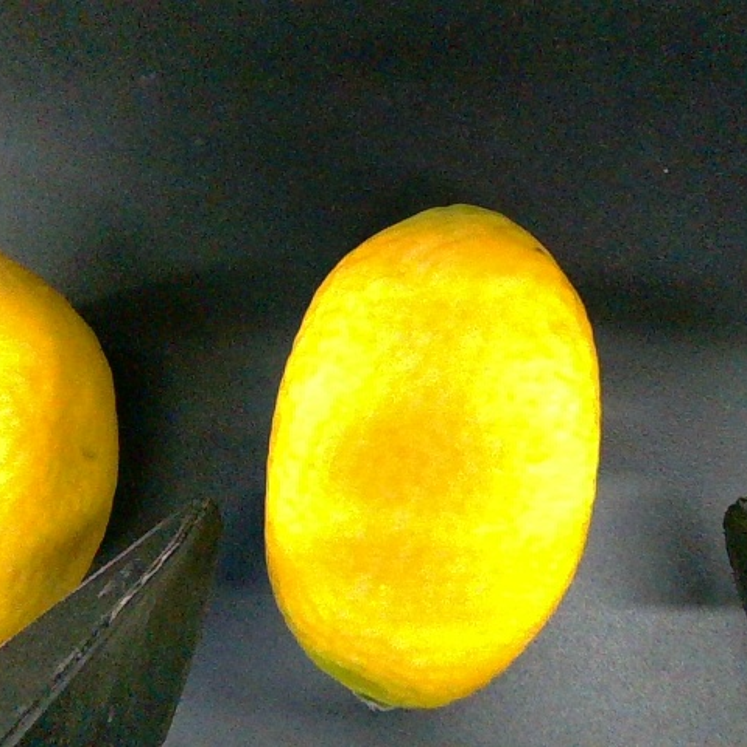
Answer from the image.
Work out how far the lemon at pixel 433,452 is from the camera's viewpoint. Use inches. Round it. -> 3
